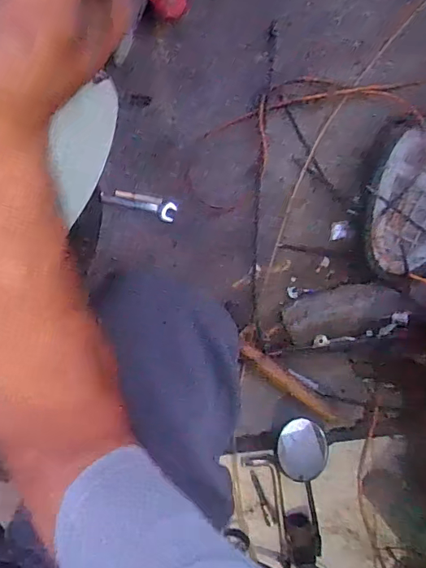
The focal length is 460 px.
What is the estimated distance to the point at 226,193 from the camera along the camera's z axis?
32.88 inches

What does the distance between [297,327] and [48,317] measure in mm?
640

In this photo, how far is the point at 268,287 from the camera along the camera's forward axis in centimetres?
85.5

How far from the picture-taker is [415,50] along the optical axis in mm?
819

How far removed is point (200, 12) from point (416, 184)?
0.47 m

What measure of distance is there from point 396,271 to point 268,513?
48.4 centimetres

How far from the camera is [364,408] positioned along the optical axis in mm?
809

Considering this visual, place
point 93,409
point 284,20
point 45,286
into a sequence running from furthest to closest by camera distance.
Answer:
1. point 284,20
2. point 93,409
3. point 45,286

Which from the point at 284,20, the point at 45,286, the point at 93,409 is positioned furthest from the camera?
the point at 284,20

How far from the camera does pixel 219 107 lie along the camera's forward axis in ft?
2.65

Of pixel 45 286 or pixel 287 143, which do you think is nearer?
pixel 45 286

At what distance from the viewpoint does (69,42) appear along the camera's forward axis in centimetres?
19.0

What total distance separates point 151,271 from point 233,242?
0.529 feet

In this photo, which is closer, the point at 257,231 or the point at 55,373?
the point at 55,373

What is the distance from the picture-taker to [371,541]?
0.88 m

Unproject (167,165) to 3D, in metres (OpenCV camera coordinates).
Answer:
(-0.082, -0.212, 0.825)

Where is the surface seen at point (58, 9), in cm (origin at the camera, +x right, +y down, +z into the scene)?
(-6.0, -10.7, 18.0)

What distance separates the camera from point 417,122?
0.82 meters

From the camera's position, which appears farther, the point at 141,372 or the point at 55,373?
the point at 141,372

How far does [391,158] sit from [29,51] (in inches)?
30.06

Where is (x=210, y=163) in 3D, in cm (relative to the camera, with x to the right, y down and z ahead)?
(-0.4, -21.5, 82.7)

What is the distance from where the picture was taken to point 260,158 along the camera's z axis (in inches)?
32.34

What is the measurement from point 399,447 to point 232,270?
16.46 inches
